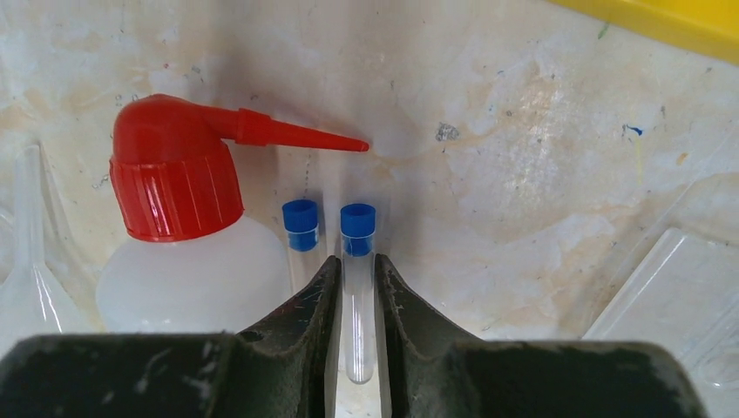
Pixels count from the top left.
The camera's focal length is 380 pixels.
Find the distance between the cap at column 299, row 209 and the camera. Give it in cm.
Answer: 14 cm.
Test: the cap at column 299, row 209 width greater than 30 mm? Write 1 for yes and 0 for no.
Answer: 0
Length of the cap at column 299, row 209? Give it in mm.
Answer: 19 mm.
